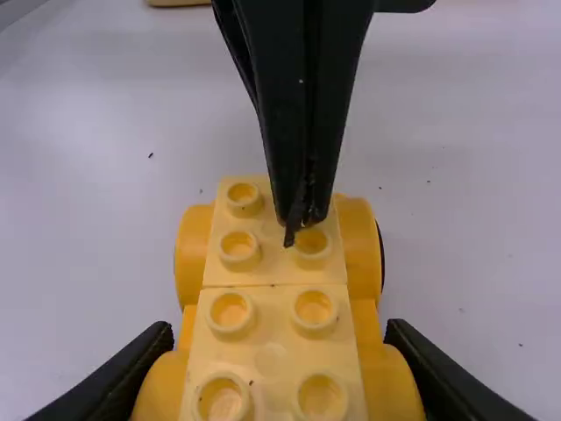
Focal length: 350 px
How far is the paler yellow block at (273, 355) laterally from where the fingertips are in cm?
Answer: That's 0.2 cm left.
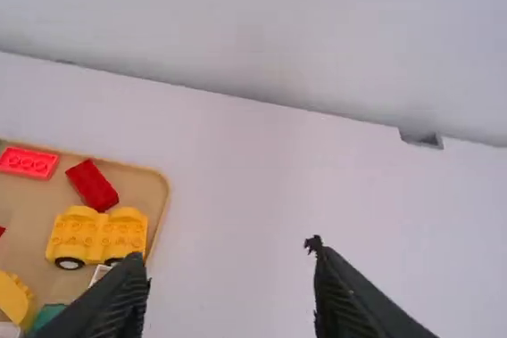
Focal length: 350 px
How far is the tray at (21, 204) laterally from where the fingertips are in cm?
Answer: That's 23.4 cm left.
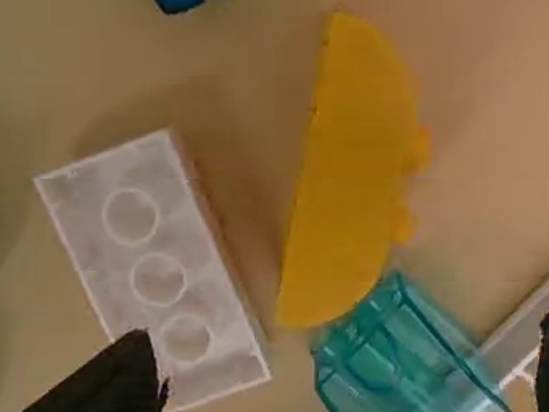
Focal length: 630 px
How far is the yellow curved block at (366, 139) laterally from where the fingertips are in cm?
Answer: That's 0.4 cm right.
